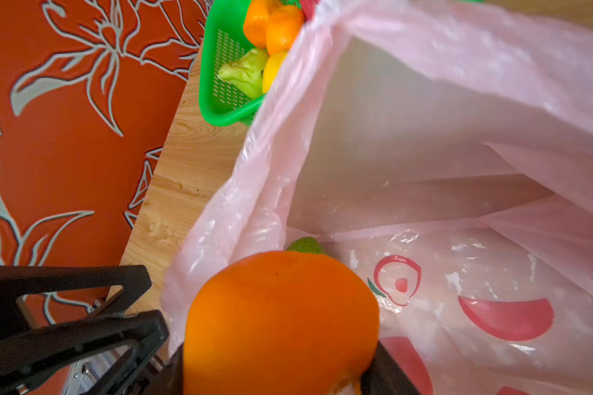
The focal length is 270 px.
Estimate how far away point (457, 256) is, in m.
0.26
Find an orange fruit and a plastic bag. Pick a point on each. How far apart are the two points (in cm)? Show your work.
Orange fruit: at (282, 336), depth ~ 7.2 cm
Plastic bag: at (525, 299), depth ~ 22.1 cm
Gap across the image ~ 20.4 cm
Depth gap = 22.1 - 7.2 = 14.9 cm
Distance = sqrt(gap across the image**2 + depth gap**2) = sqrt(20.4**2 + 14.9**2) = 25.3 cm
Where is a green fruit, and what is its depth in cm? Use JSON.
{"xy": [304, 243], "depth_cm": 28.7}
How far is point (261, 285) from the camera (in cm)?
8.2
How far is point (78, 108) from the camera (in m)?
0.52
